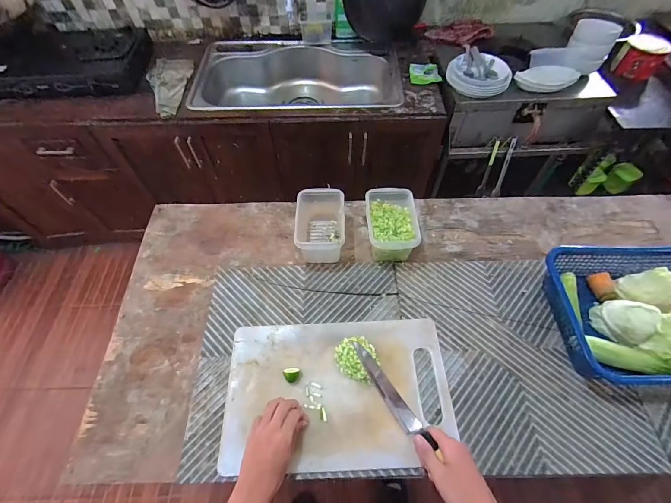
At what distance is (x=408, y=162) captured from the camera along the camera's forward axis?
53.45 inches

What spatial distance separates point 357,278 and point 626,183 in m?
1.389

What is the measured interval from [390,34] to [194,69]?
0.841 m

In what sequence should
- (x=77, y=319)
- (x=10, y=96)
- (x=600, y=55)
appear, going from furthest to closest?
(x=77, y=319)
(x=10, y=96)
(x=600, y=55)

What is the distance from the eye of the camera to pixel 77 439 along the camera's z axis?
578 millimetres

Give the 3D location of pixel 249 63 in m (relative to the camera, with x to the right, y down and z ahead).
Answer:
(-0.381, -0.831, 1.455)

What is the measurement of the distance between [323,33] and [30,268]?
1.939 meters

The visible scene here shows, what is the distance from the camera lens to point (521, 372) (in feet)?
1.996

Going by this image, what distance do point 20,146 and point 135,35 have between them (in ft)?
2.325

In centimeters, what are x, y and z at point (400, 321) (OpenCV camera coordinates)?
(13.1, 13.9, 65.7)

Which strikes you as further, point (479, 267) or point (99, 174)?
point (99, 174)

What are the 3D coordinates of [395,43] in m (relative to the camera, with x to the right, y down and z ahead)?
(0.249, -0.861, 1.360)

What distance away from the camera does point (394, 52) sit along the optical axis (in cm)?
137.8

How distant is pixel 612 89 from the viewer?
116.8 centimetres

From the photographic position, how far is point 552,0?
1.386 meters

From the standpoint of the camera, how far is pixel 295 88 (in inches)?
61.42

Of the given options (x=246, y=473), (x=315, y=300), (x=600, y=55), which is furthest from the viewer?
(x=600, y=55)

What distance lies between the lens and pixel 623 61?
1.270m

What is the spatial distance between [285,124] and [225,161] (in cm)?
30.6

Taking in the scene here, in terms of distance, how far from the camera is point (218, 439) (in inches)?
22.15

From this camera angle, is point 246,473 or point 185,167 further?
point 185,167

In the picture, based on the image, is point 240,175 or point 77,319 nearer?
point 240,175

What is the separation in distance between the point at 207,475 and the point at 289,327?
0.274 metres
